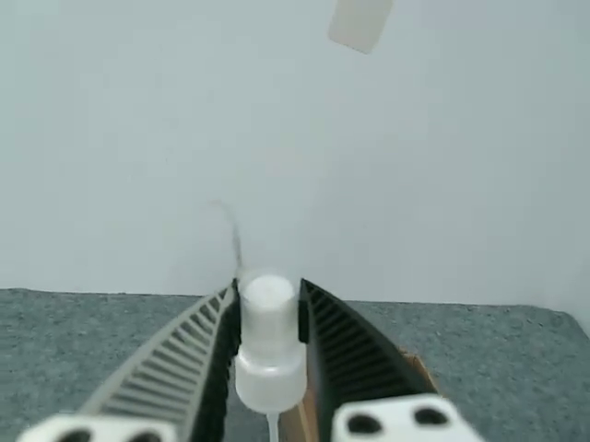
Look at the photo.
Let me know the depth of point (32, 249). I need it in millimeters.
Answer:
Its depth is about 436 mm.
Compute the depth of point (21, 253) in camera coordinates. I need it in millimeters.
Answer:
436 mm from the camera.
Looking at this photo, what's the depth of point (316, 198), in millimeters?
Answer:
That's 480 mm.
